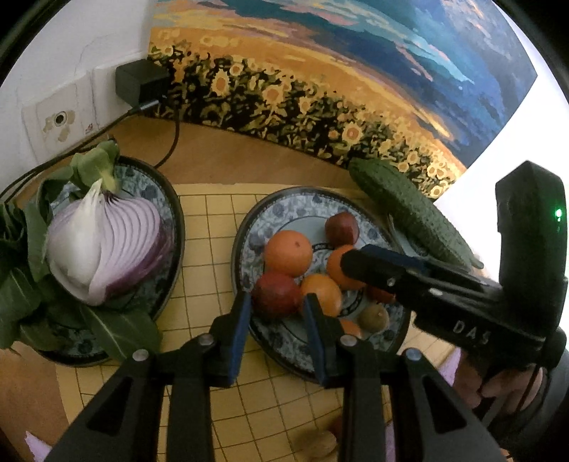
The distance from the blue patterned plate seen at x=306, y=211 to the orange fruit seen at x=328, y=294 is 4 in.
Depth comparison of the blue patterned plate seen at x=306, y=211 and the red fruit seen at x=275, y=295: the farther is the blue patterned plate.
